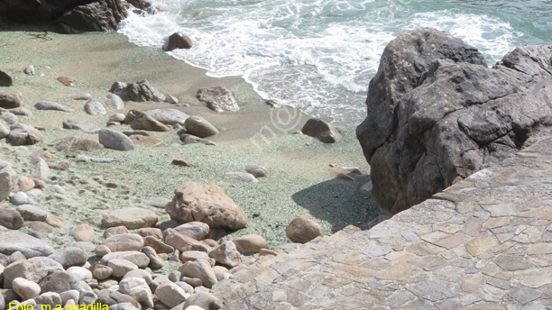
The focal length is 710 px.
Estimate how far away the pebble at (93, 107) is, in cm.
808.6
